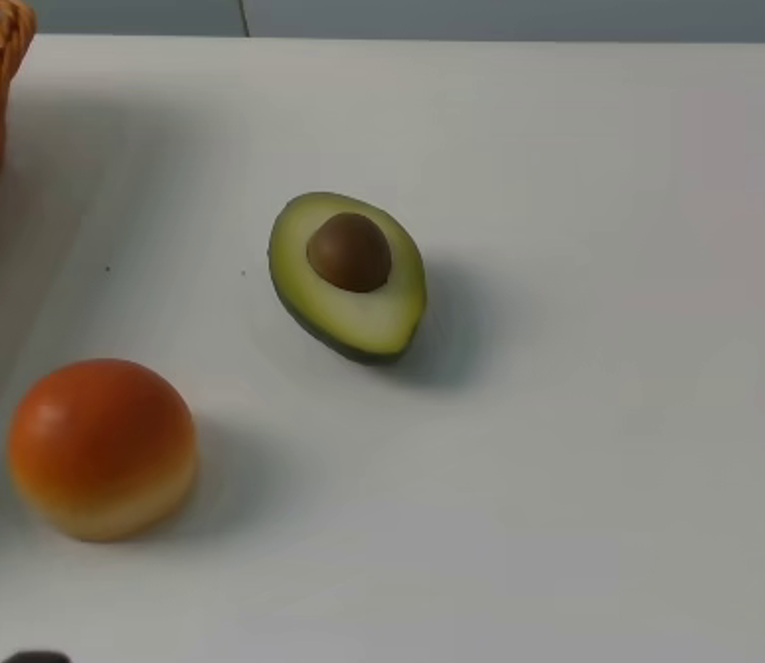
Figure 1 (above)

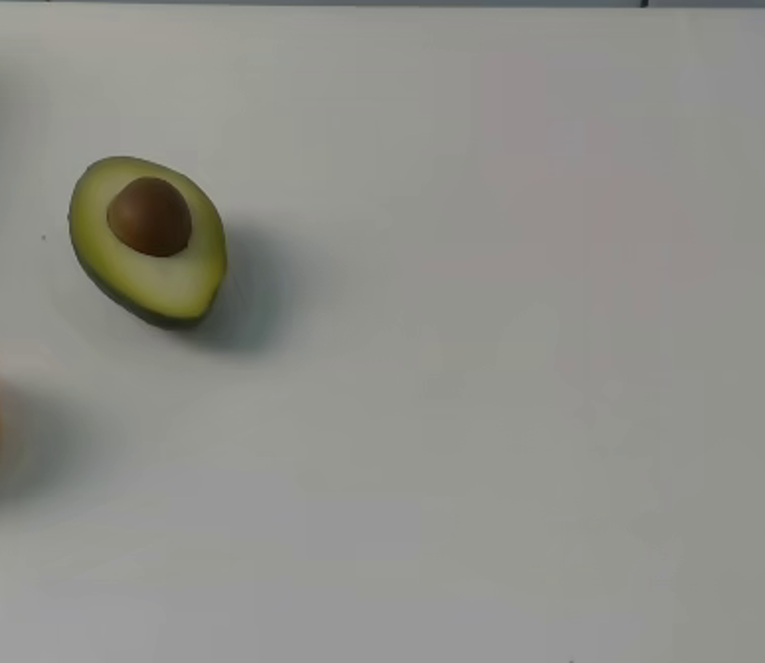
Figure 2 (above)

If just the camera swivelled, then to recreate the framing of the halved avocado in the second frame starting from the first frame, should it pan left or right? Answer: Right
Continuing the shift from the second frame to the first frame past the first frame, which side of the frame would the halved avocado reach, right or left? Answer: Right
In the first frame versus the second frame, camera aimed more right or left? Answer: Left
